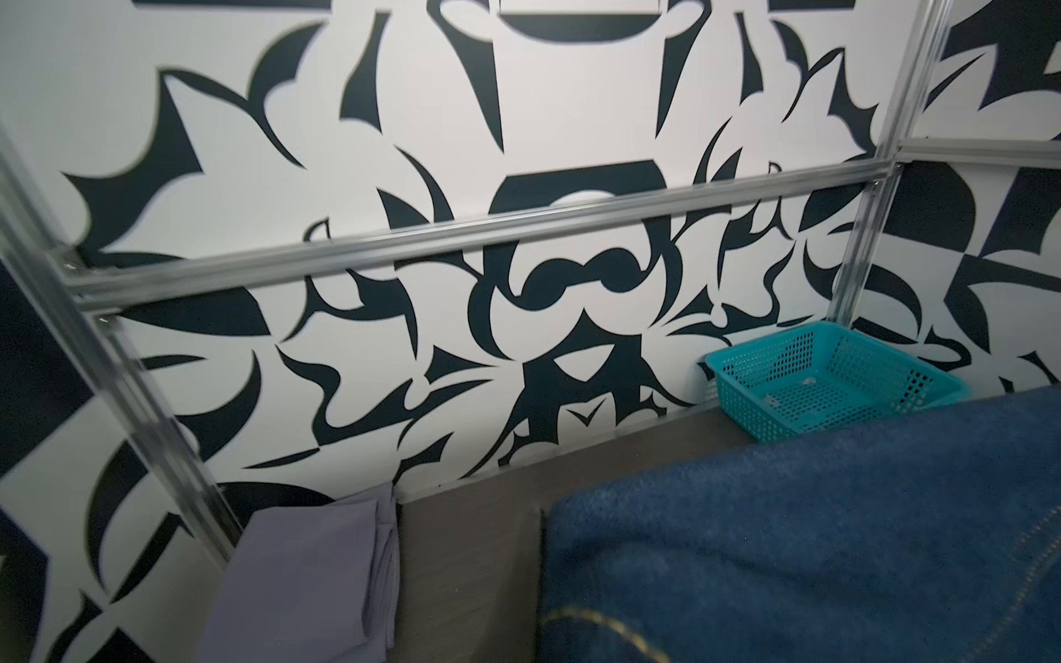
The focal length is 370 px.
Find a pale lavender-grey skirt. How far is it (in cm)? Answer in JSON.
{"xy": [309, 574], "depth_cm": 45.8}
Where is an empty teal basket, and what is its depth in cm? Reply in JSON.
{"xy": [832, 378], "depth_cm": 81.0}
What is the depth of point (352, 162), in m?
0.443
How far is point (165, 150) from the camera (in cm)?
38.7
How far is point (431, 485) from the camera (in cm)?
66.7
